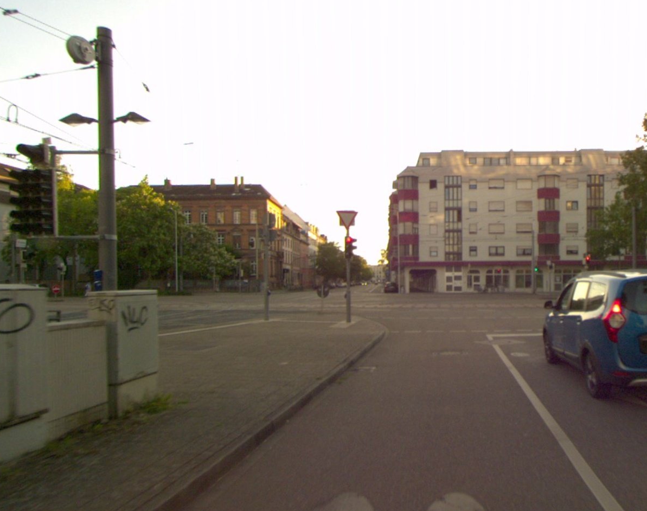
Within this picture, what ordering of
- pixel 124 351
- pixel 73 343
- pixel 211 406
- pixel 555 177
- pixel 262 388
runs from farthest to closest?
pixel 555 177 → pixel 262 388 → pixel 211 406 → pixel 124 351 → pixel 73 343

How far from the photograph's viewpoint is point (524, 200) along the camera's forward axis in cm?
5738

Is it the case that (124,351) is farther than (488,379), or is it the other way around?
(488,379)

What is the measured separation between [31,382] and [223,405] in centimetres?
264

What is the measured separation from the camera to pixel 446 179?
6007 centimetres

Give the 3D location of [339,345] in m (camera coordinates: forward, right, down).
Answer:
(12.50, 0.53, 2.26)

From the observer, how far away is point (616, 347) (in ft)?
16.4

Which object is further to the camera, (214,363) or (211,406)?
(214,363)

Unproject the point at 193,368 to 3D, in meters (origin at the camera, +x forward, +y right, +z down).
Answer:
(9.97, -2.26, 2.13)

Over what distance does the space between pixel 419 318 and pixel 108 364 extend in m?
16.3

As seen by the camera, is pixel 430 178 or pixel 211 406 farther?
pixel 430 178

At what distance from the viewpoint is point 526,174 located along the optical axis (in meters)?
57.3

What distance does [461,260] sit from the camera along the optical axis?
58.1 meters

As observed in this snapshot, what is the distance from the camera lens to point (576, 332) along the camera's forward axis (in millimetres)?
6168

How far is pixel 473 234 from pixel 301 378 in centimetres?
5399

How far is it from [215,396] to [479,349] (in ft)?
22.7

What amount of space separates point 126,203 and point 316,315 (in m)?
44.9

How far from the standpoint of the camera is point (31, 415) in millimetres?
4682

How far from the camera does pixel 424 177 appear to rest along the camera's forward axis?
199ft

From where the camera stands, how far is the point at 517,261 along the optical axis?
2218 inches

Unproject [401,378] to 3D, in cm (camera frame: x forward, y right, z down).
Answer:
(862, 145, 219)

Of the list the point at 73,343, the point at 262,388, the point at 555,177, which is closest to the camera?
the point at 73,343

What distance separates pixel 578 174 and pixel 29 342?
2445 inches
